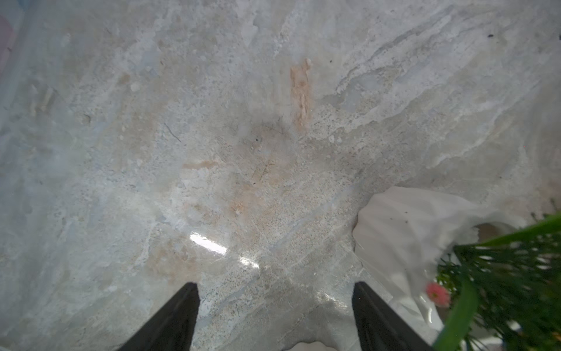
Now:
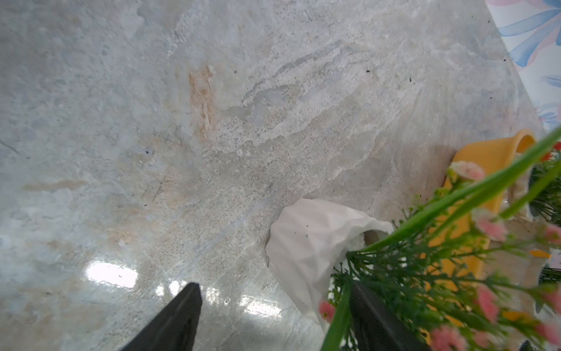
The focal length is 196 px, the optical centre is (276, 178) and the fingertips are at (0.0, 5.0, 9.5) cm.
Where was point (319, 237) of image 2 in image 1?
[422, 224]
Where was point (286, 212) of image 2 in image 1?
[376, 198]
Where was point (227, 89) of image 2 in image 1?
[322, 79]
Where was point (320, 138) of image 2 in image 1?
[420, 121]
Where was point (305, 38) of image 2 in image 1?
[407, 12]
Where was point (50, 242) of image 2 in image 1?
[196, 206]
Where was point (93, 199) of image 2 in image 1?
[220, 176]
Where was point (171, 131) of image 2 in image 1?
[275, 122]
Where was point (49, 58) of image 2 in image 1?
[198, 71]
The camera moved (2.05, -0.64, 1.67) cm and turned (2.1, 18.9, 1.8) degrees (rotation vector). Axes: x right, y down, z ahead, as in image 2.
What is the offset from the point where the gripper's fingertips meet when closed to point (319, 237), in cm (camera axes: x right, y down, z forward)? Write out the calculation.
In image 1: (422, 224)
Lens distortion: small
With the camera's turn undone = (422, 224) rotated by (-2.1, -18.9, -1.8) degrees = (341, 221)
Shift in x = 341 - 319 = 22 px
Pixels from centre = 341 - 276 = 65 px
Depth = (focal length * move right - pixels from centre * move ahead) / shift = (196 * 2.05 - 65 * 1.67) / 22 = (401.8 - 108.55) / 22 = 293.25 / 22 = 13.3 cm
Right of the camera ≈ 2.9 cm
Down from the camera ≈ 3.7 cm
From the fingertips = (right, down, depth) - fingertips = (2.9, 3.7, 13.3) - (0.0, 5.0, 9.5) = (2.9, -1.3, 3.8) cm
Would closing now pinch that exact spot? no
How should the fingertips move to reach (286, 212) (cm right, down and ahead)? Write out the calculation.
In image 1: (376, 198)
Lens distortion: small
With the camera's turn undone = (376, 198) rotated by (-2.1, -18.9, -1.8) degrees = (305, 201)
Shift in x = 305 - 286 = 19 px
Pixels from centre = 305 - 276 = 29 px
Depth = (focal length * move right - pixels from centre * move ahead) / shift = (196 * 2.05 - 29 * 1.67) / 19 = (401.8 - 48.43) / 19 = 353.37 / 19 = 18.6 cm
Right of the camera ≈ 0.9 cm
Down from the camera ≈ 3.0 cm
From the fingertips = (right, down, depth) - fingertips = (0.9, 3.0, 18.6) - (0.0, 5.0, 9.5) = (0.9, -2.0, 9.1) cm
Would closing now pinch that exact spot? no
